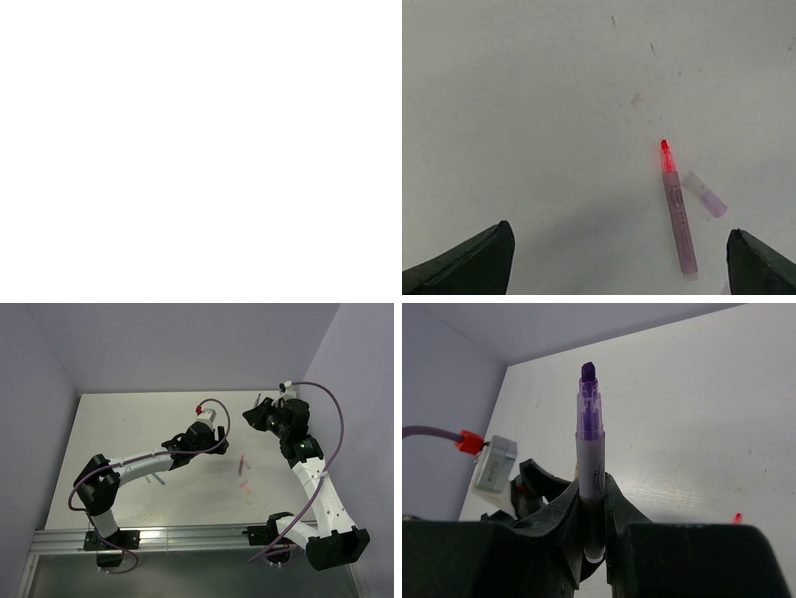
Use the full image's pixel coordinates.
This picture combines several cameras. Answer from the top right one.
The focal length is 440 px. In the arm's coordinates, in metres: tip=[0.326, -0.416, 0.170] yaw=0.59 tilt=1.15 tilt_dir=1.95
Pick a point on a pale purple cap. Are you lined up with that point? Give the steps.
Pale purple cap: pixel (706, 194)
Where the gripper would land if lowered straight down: (526, 259)
Offset right in the image ≈ 0.134 m
Offset up in the image ≈ 0.055 m
Image right, in the arm's axes = (cos(yaw), sin(yaw)) = (cos(0.59), sin(0.59)) = (0.831, 0.556)
Image up, in the arm's axes = (-sin(yaw), cos(yaw)) = (-0.556, 0.831)
Move = offset right · image right + offset up · image up = 0.134 · (0.831, 0.556) + 0.055 · (-0.556, 0.831) = (0.081, 0.120) m
New position = tip + move = (0.326, -0.416) + (0.081, 0.120) = (0.407, -0.296) m
Distance to move = √(0.081² + 0.120²) = 0.145 m
Lined up (within 0.02 m)? 0.145 ≥ 0.02, so no
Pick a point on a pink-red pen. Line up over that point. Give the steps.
Pink-red pen: pixel (677, 215)
Where the gripper would land if lowered straight down: (526, 259)
Offset right in the image ≈ 0.107 m
Offset up in the image ≈ 0.036 m
Image right, in the arm's axes = (cos(yaw), sin(yaw)) = (cos(0.59), sin(0.59)) = (0.831, 0.556)
Image up, in the arm's axes = (-sin(yaw), cos(yaw)) = (-0.556, 0.831)
Move = offset right · image right + offset up · image up = 0.107 · (0.831, 0.556) + 0.036 · (-0.556, 0.831) = (0.069, 0.089) m
New position = tip + move = (0.326, -0.416) + (0.069, 0.089) = (0.395, -0.327) m
Distance to move = √(0.069² + 0.089²) = 0.113 m
Lined up already (within 0.02 m)? 0.113 ≥ 0.02, so no
